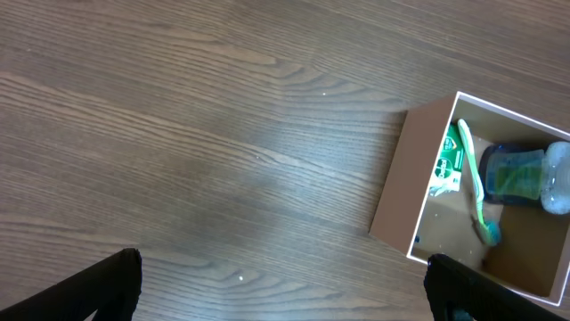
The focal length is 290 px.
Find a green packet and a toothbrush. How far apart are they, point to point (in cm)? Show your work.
Green packet: pixel (446, 175), depth ≈ 38.1 cm
Toothbrush: pixel (490, 231), depth ≈ 39.9 cm
Gap in the image plane ≈ 10.7 cm
Depth gap = 39.9 − 38.1 = 1.8 cm
Distance = √(gap in the image plane² + depth gap²) = √(10.7² + 1.8²) = 10.9 cm
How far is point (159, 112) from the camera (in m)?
0.376
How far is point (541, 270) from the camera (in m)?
0.341
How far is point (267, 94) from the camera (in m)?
0.391
